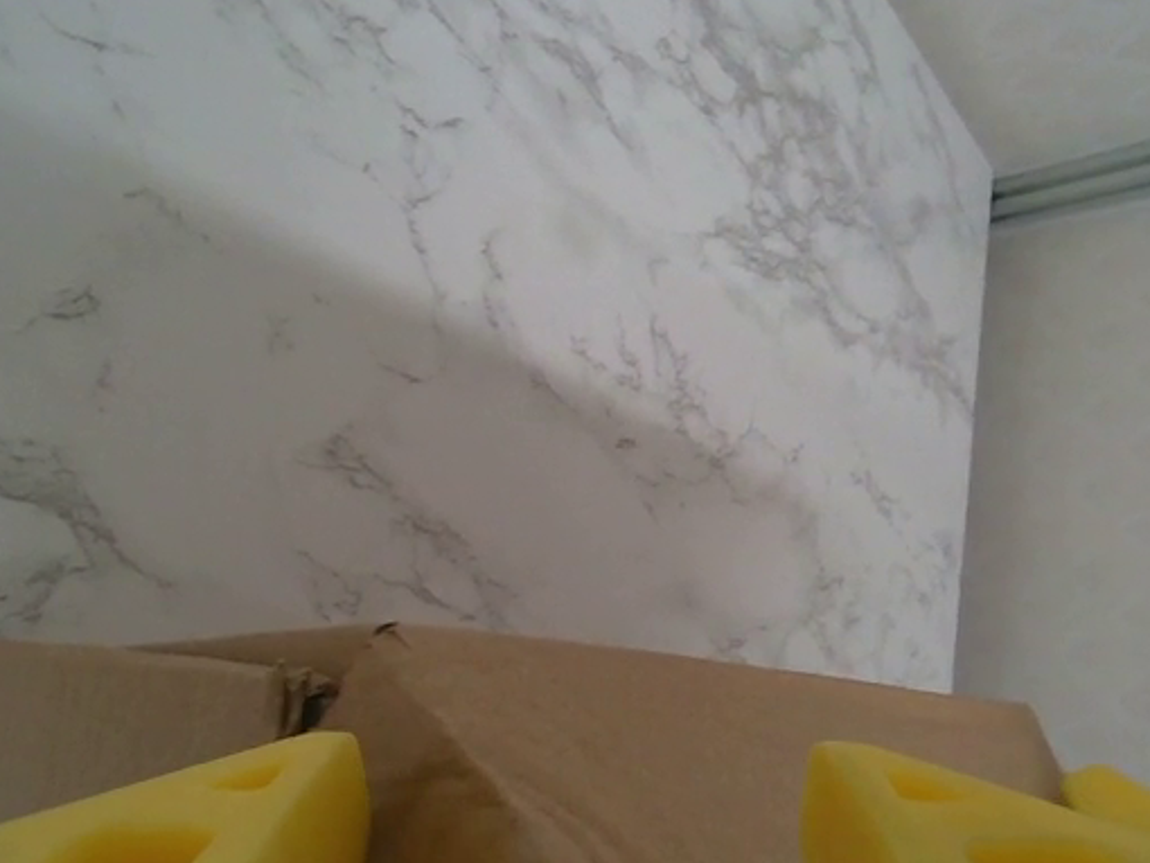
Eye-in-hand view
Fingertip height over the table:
19 centimeters
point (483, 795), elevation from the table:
18 centimeters
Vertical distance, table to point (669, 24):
0 centimeters
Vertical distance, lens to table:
25 centimeters
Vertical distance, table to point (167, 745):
12 centimeters
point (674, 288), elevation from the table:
0 centimeters
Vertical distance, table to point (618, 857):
18 centimeters
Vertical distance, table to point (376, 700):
16 centimeters
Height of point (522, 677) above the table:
16 centimeters
